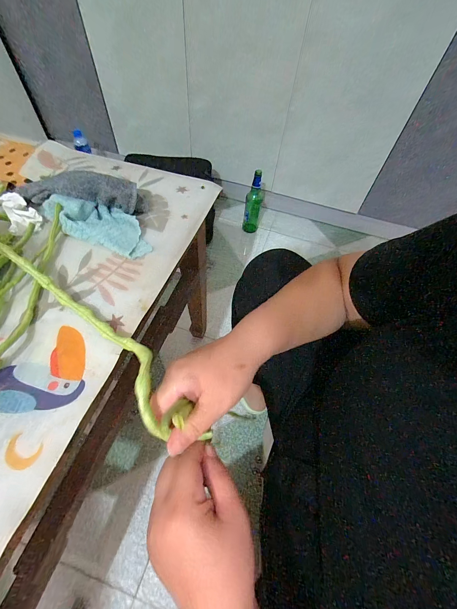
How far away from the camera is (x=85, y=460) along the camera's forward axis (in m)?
0.351

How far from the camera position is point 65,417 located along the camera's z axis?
239 mm

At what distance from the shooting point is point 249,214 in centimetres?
111.5

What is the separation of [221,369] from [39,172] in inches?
18.96

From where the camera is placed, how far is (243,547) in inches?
7.11

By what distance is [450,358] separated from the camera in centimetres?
32.0

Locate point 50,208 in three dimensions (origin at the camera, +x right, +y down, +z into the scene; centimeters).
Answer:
(-25.3, -13.6, 37.6)

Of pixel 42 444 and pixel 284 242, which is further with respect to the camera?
pixel 284 242

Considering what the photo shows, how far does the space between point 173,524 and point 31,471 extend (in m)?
0.130

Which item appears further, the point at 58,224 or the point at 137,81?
the point at 137,81

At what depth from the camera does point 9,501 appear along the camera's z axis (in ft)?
0.675

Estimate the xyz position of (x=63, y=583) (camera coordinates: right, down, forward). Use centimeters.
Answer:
(-34.2, 58.1, 54.8)

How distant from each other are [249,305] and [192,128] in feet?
2.790

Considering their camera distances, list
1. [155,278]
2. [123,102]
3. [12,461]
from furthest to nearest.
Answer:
[123,102]
[155,278]
[12,461]

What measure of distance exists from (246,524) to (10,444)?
0.207m

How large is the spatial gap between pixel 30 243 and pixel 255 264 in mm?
351

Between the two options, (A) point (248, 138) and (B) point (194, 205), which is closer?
(B) point (194, 205)

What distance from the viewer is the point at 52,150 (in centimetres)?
50.1

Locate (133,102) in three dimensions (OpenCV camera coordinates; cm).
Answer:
(-35.6, -75.8, 98.9)

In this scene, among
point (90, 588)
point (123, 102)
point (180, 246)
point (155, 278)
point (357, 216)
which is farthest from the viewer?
point (357, 216)

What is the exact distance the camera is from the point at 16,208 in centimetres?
36.6

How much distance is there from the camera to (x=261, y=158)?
3.560 feet

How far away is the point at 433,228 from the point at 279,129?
82.1 centimetres
